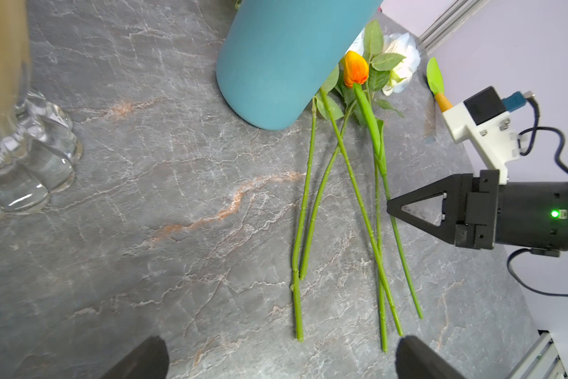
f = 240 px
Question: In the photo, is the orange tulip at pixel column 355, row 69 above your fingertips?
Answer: yes

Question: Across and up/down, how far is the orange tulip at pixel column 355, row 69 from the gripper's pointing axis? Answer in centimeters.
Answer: right: 10.1 cm, then up: 10.1 cm

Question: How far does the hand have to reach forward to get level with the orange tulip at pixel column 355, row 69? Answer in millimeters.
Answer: 294 mm

